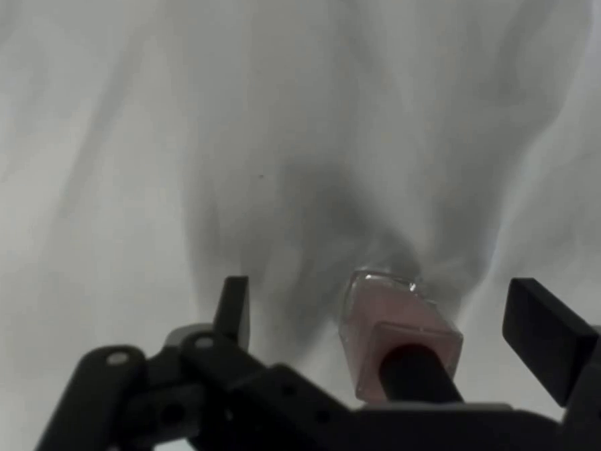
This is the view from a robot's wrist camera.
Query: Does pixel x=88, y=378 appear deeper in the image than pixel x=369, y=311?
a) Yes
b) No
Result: b) No
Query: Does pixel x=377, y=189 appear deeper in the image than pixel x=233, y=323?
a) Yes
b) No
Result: a) Yes
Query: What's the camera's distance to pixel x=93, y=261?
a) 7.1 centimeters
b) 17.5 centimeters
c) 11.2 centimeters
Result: b) 17.5 centimeters
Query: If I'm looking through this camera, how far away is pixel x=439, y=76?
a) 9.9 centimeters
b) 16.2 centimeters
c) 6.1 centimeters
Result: b) 16.2 centimeters
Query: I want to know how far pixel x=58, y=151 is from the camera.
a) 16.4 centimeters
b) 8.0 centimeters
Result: a) 16.4 centimeters
